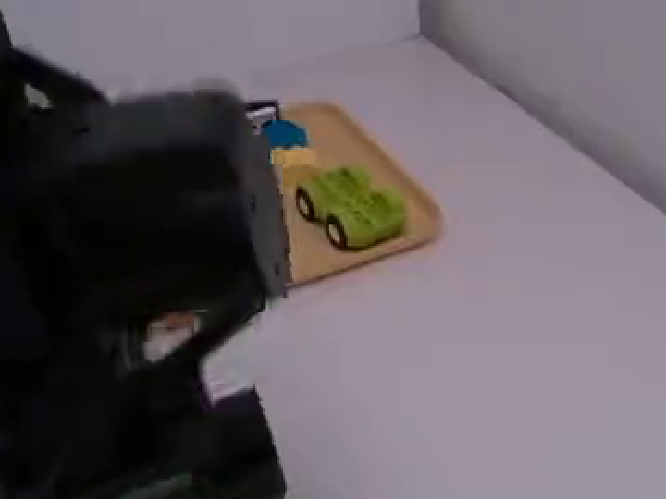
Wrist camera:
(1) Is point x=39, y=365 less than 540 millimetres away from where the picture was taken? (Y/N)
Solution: Y.
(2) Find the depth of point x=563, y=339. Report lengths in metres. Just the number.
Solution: 0.487
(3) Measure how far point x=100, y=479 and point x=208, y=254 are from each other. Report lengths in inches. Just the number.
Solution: 4.3
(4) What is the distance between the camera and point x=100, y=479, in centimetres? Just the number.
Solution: 26.2
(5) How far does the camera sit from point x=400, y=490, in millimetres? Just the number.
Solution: 407
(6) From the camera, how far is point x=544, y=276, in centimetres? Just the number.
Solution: 53.8
